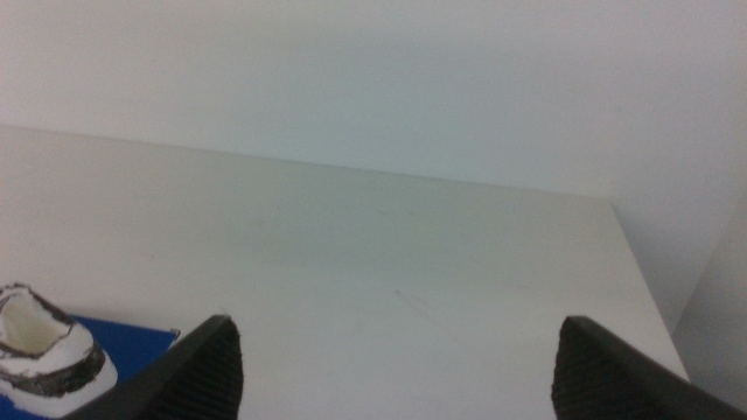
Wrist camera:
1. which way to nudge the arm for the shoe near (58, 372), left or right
left
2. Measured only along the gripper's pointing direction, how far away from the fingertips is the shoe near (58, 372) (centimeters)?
17.2 centimeters
